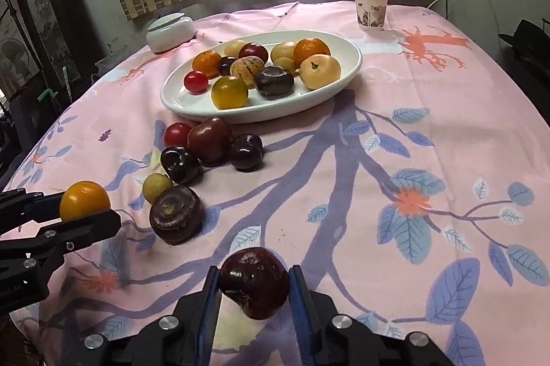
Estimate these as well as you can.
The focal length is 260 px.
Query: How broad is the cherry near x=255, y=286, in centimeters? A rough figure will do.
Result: Approximately 3 cm.
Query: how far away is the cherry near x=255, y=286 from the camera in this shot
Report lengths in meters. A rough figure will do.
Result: Approximately 0.10 m.
